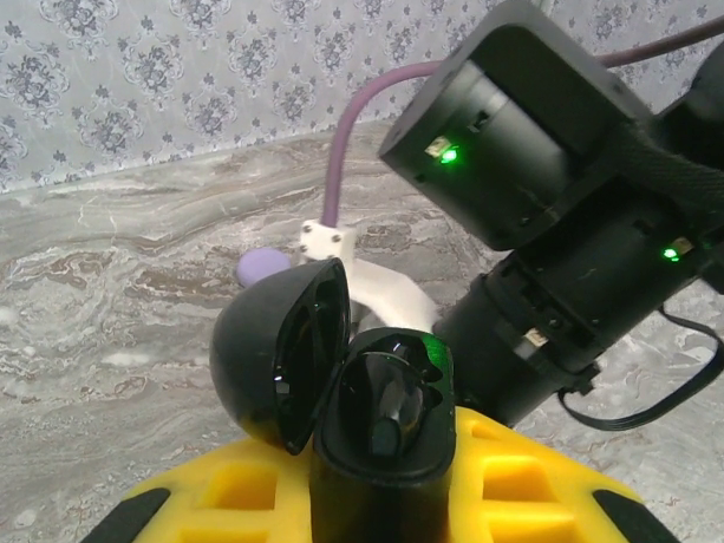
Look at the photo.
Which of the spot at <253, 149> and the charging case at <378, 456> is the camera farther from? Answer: It's the spot at <253, 149>.
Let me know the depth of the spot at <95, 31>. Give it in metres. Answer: It's roughly 0.459m from the lens.
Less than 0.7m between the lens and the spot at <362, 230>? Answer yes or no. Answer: yes
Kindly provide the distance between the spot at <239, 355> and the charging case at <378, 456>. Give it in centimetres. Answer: Best guess: 2.4cm.
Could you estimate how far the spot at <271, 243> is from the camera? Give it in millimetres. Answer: About 471mm from the camera.
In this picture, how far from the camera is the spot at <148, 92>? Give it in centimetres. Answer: About 52.2cm from the camera.
